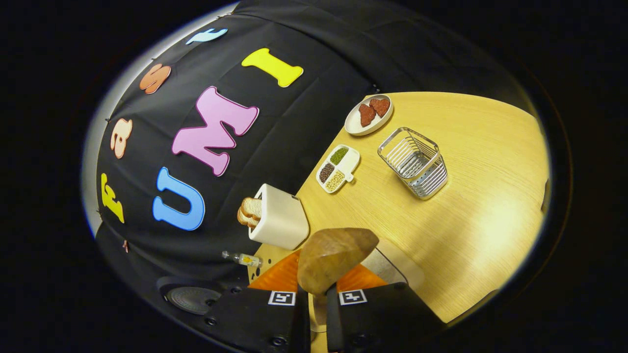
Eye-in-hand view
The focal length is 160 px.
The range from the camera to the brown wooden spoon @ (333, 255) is 66 millimetres.
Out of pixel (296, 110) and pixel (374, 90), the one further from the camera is pixel (374, 90).
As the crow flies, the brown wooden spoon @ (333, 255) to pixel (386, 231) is 253 millimetres.
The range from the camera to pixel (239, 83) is 514 millimetres.
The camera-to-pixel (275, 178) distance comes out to 695 millimetres.
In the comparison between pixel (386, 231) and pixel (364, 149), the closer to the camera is pixel (386, 231).
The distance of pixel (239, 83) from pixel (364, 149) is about 621 millimetres.
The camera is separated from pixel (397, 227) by 256 millimetres.
